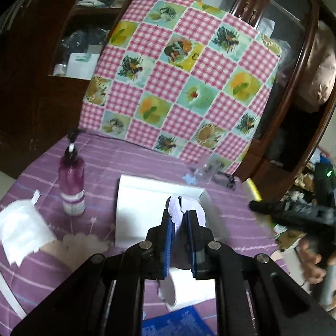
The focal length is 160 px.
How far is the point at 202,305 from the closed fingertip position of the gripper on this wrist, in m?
0.249

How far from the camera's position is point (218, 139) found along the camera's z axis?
2.072ft

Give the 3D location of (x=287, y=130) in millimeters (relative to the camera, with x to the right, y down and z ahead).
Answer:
(600, -198, 622)

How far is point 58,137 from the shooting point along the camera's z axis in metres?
0.640

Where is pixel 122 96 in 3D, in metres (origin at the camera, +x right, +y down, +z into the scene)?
(-0.175, -0.274, 0.543)

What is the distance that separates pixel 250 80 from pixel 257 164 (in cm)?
45.6

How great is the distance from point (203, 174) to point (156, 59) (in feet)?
1.509

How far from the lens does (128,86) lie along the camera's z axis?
20.48 inches

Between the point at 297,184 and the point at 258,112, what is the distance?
91.0 cm

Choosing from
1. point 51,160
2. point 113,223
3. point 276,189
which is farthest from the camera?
point 276,189

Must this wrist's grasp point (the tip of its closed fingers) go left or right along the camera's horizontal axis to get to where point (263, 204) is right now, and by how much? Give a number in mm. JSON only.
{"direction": "right", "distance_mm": 131}

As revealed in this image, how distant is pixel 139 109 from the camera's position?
1.894 feet

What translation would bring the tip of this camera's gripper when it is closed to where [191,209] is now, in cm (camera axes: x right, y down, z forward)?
(0.9, -0.7, -1.1)

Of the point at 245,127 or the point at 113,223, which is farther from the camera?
the point at 245,127

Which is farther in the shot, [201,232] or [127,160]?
[127,160]

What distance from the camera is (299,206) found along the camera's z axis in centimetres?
14.5

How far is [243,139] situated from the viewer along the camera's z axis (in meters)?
0.622

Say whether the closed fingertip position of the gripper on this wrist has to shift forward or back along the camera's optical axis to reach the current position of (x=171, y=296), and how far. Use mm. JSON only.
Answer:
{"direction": "forward", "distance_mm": 65}

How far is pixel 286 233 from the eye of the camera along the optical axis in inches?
39.12

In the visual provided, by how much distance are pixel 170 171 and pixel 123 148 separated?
21.3cm

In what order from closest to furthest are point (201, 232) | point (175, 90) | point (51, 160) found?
point (201, 232), point (51, 160), point (175, 90)

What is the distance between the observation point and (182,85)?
0.504 m

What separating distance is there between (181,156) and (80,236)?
0.538m

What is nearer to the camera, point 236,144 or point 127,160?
point 127,160

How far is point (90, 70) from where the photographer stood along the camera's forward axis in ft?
1.713

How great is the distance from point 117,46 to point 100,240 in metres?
0.607

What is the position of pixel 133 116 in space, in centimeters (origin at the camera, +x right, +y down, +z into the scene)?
(-13.8, -20.6, 59.5)
